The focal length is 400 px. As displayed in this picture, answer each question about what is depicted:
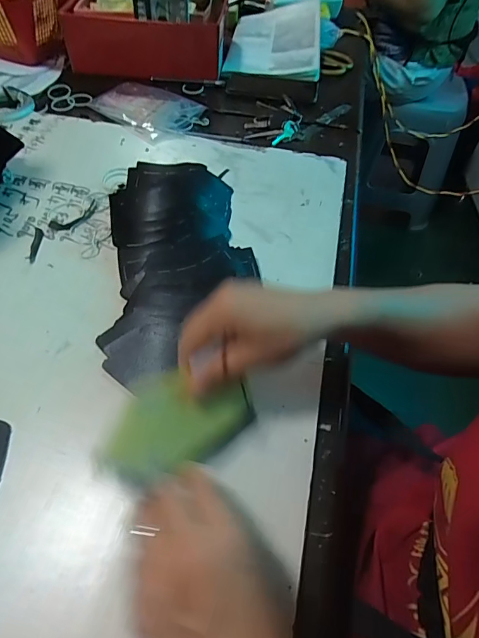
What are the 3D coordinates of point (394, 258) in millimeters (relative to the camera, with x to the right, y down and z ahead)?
(570, -224, 1483)

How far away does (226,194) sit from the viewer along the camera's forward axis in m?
0.54

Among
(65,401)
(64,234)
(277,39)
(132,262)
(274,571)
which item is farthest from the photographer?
(277,39)

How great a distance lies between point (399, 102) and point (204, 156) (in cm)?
97.0

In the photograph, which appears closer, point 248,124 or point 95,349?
point 95,349

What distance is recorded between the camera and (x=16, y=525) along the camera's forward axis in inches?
12.29

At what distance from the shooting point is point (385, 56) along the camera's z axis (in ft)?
3.98

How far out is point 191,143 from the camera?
0.62 metres

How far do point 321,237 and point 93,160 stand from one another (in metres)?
0.36

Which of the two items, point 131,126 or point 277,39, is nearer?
point 131,126

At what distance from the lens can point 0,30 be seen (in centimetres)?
69.3

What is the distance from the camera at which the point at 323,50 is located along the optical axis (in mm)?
815

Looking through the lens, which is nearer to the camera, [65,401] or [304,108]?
[65,401]

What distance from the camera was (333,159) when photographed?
606mm

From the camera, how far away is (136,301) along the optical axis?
0.42m

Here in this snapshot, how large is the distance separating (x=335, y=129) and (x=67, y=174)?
1.414ft

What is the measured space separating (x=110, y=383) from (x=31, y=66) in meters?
0.67

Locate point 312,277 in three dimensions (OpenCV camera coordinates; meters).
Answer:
(0.086, -0.049, 0.472)

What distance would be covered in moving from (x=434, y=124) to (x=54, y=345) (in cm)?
143.3

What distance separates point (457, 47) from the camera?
1.18m

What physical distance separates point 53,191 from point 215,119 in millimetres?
294

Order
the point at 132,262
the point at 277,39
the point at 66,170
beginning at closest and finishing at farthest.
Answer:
the point at 132,262 → the point at 66,170 → the point at 277,39

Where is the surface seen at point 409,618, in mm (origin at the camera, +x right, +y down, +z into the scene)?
(127, 224, 305)
